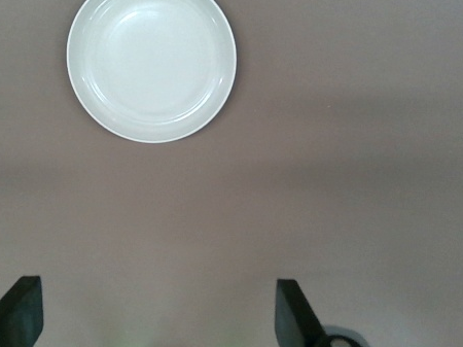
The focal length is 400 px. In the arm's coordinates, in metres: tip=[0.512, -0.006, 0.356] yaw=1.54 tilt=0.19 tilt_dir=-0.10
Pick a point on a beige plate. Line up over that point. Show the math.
Beige plate: at (150, 57)
Where the gripper would land: (180, 106)
Gap right in the image ≈ -0.035 m
Gap up in the image ≈ 0.061 m
Image right, in the arm's axes = (cos(yaw), sin(yaw)) = (cos(1.54), sin(1.54)) = (0.031, 1.000)
Image up, in the arm's axes = (-sin(yaw), cos(yaw)) = (-1.000, 0.031)
Move = gap right × image right + gap up × image up = -0.035 × (0.031, 1.000) + 0.061 × (-1.000, 0.031) = (-0.062, -0.033) m
Target = tip + move = (0.512, -0.006) + (-0.062, -0.033) = (0.450, -0.039) m
Length of the move = √((-0.062)² + (-0.033)²) = 0.070 m
Lined up before moving (within 0.02 m)? 0.070 ≥ 0.02, so no
